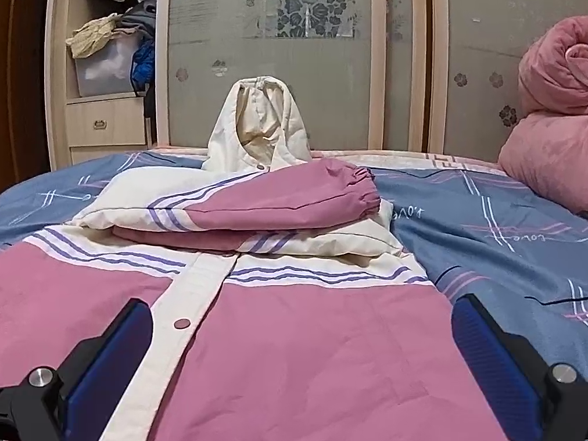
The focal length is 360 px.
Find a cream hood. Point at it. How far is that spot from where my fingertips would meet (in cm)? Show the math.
Where the fingertips would meet: at (308, 296), depth ≈ 12.9 cm
Cream hood: at (261, 127), depth ≈ 78.0 cm
Ahead = object depth − fingertip depth = 78.0 − 12.9 = 65.1 cm
Right of the fingertips ≈ -9.8 cm
Down from the fingertips ≈ -19.2 cm
Straight-line distance = √(ahead² + right² + down²) = √(65.1² + (-9.8)² + (-19.2)²) = 68.6 cm
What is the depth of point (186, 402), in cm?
20.3
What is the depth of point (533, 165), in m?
0.777
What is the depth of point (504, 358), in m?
0.073
